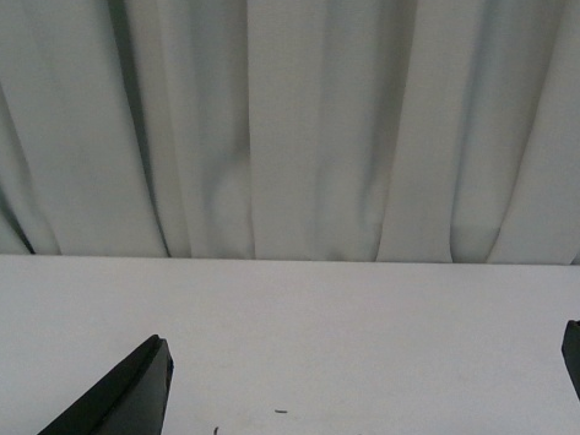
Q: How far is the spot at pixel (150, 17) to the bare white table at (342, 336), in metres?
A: 0.352
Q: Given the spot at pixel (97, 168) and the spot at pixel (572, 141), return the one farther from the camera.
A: spot at pixel (97, 168)
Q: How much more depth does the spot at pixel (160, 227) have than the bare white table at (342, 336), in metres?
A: 0.113
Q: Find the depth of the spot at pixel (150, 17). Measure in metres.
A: 0.454
